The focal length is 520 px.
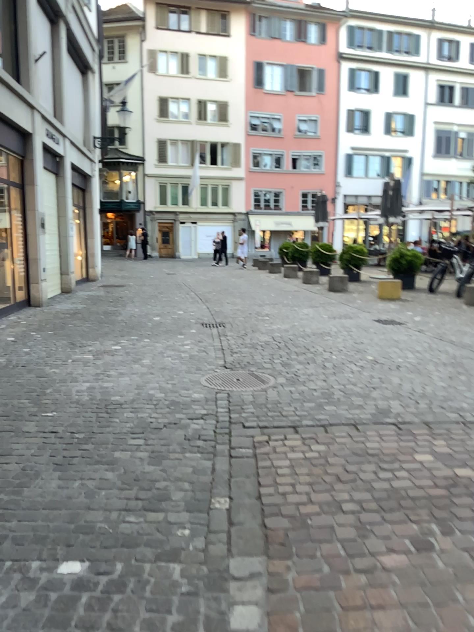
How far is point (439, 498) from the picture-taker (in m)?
2.53

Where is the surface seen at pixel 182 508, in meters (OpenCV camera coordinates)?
(-0.26, 0.96, 2.49)

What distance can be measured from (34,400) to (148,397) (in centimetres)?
89

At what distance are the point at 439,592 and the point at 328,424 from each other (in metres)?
1.77

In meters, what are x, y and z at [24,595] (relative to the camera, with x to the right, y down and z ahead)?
(-0.75, 1.01, 1.83)

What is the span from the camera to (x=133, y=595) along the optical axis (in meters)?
1.86

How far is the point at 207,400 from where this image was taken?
13.8 feet

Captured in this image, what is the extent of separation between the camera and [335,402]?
4.11 meters

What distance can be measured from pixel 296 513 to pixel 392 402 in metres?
1.91

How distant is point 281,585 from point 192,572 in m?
0.35

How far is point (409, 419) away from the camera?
3.67 metres

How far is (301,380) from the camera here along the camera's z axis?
15.5ft

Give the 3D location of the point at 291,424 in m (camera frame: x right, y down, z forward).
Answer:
(0.39, 0.81, 3.63)

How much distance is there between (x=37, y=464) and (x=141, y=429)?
75 cm

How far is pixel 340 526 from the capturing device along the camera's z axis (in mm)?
2316

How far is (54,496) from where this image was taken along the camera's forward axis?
2.59 metres

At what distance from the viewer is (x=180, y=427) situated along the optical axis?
142 inches

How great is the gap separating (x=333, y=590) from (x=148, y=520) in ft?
2.95
